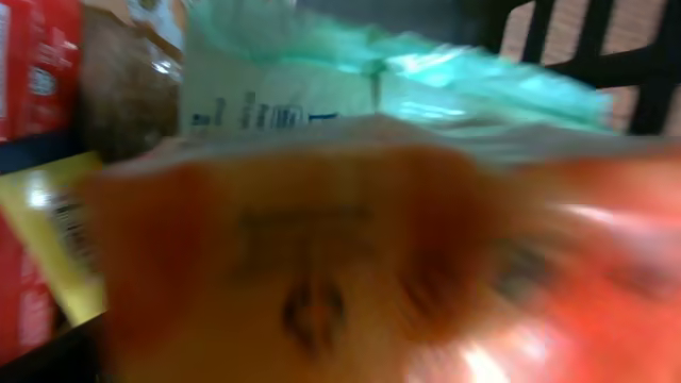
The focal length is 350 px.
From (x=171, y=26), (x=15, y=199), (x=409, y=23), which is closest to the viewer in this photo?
(x=15, y=199)

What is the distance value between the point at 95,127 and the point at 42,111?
13 mm

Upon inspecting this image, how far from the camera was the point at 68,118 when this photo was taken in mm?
106

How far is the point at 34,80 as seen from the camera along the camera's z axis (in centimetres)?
10.1

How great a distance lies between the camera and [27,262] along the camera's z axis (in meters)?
0.103

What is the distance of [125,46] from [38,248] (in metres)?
0.065

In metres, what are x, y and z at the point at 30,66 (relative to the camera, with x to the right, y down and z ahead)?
(-0.092, -0.037, 0.100)

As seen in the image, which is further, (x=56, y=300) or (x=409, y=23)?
(x=409, y=23)

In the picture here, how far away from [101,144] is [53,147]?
14 millimetres

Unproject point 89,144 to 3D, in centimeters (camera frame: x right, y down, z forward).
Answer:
(-7.9, -1.5, 10.7)

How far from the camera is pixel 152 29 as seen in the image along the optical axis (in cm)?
11.0

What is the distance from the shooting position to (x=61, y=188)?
9.5 centimetres

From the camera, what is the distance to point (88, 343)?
73 mm

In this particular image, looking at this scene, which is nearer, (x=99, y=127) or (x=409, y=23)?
(x=99, y=127)

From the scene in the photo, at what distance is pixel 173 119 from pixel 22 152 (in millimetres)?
40

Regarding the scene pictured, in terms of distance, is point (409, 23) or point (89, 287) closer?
point (89, 287)

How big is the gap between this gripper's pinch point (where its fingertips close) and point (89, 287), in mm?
75

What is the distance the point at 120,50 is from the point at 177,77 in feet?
0.058

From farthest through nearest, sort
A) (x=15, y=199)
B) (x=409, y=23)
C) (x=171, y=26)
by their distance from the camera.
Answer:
(x=409, y=23) → (x=171, y=26) → (x=15, y=199)

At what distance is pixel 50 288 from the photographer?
107 mm

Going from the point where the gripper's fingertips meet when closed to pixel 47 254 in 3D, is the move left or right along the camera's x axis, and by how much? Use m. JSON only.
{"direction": "left", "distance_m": 0.082}

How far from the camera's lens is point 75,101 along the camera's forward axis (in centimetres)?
10.7

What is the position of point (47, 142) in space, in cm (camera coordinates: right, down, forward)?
(-8.3, -1.4, 9.6)

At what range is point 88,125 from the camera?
0.354 feet

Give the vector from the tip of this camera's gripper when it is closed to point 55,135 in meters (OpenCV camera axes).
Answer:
(-0.081, -0.050, 0.003)
